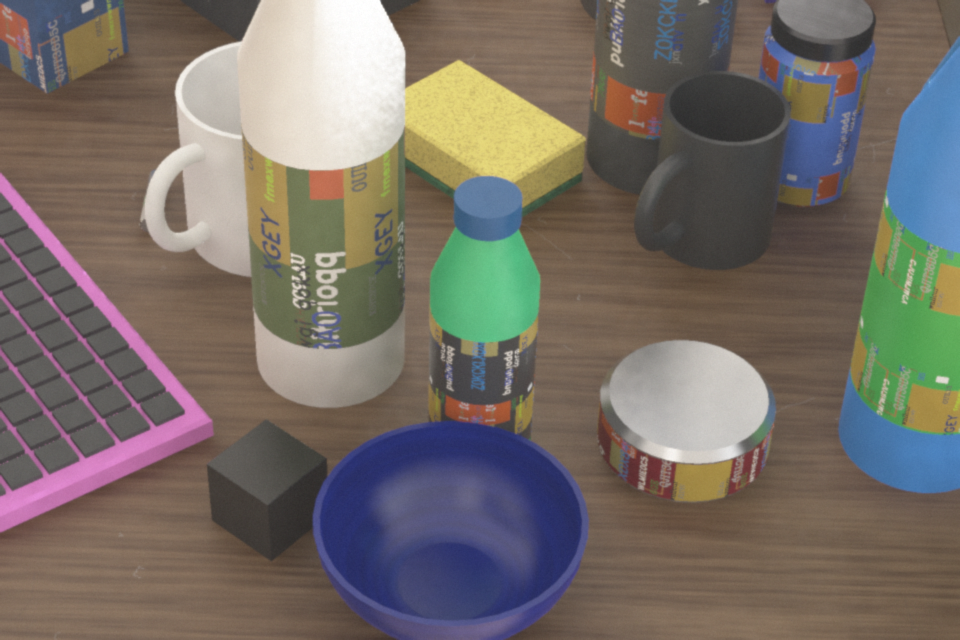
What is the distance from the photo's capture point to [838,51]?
1062 millimetres

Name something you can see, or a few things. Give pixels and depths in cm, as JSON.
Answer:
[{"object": "can", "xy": [685, 421], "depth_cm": 95.6}, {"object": "mug", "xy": [715, 177], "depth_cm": 105.2}]

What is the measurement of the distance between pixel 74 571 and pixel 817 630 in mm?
340

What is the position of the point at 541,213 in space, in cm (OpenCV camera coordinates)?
(3.4, -6.0, 112.7)

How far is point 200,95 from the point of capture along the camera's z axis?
1081mm

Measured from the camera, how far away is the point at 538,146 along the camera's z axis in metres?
1.12

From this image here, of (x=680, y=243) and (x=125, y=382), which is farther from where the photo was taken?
(x=680, y=243)

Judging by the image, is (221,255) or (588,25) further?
(588,25)

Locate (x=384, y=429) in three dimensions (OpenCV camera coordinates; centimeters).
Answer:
(-4.7, 5.4, 99.7)

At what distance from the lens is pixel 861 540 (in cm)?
95.0

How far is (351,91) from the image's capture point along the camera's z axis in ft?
2.90

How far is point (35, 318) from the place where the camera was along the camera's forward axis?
1026mm

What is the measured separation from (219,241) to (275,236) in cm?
13.6

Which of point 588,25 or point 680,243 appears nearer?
point 680,243

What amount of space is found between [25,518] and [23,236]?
0.633ft

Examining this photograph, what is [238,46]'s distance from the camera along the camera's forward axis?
1080mm

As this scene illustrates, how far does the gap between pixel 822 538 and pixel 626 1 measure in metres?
0.31

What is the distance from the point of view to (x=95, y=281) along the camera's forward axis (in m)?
1.07
